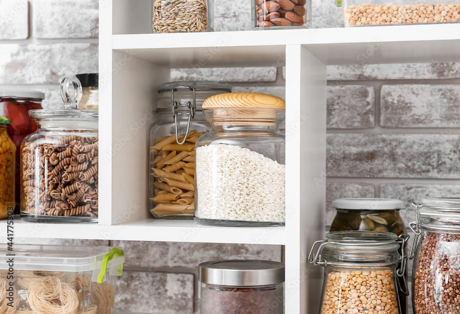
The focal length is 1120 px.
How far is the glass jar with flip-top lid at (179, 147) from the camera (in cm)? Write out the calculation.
Edge pixels: (196, 80), (171, 218)
Real size ≈ 18.1 cm
Size in pixels = √((196 − 171)² + (218 − 80)²) = 140 px
Distance from the camera = focal length × real size ÷ size in pixels = 1120 × 18.1 ÷ 140 = 144.8 cm
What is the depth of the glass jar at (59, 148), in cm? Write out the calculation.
Edge pixels: (65, 77), (65, 222)
Real size ≈ 18.0 cm
Size in pixels = 222 − 77 = 145 px
Distance from the camera = focal length × real size ÷ size in pixels = 1120 × 18.0 ÷ 145 = 139.0 cm
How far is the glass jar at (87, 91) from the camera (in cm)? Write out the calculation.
Edge pixels: (86, 73), (86, 109)
Real size ≈ 4.7 cm
Size in pixels = 109 − 73 = 36 px
Distance from the camera = focal length × real size ÷ size in pixels = 1120 × 4.7 ÷ 36 = 146.2 cm
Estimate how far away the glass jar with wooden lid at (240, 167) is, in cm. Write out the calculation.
Edge pixels: (240, 92), (240, 226)
Real size ≈ 16.3 cm
Size in pixels = 226 − 92 = 134 px
Distance from the camera = focal length × real size ÷ size in pixels = 1120 × 16.3 ÷ 134 = 136.2 cm
